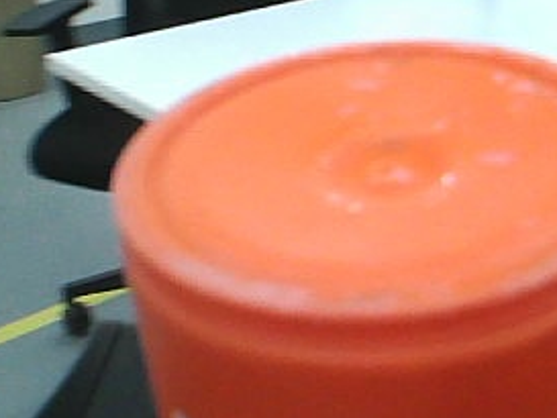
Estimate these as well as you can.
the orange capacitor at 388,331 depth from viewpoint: 7.1 centimeters.
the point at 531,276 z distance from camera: 7.1 centimeters.
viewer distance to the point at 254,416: 7.7 centimeters.
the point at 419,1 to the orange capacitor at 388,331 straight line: 162.3 centimeters.
